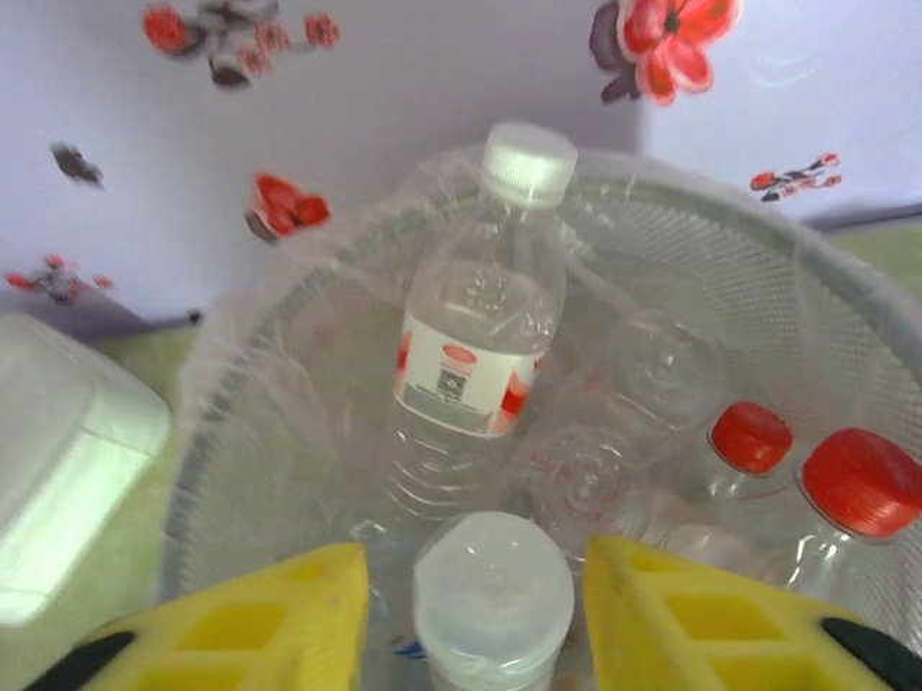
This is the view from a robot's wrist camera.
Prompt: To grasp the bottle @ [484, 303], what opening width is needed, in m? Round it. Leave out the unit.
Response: 0.06

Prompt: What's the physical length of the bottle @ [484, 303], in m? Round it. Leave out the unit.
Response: 0.18

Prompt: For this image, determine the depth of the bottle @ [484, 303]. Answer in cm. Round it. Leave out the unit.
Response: 22

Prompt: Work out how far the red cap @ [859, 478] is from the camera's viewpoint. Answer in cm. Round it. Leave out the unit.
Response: 16

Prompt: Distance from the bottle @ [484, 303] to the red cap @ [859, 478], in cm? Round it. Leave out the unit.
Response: 13

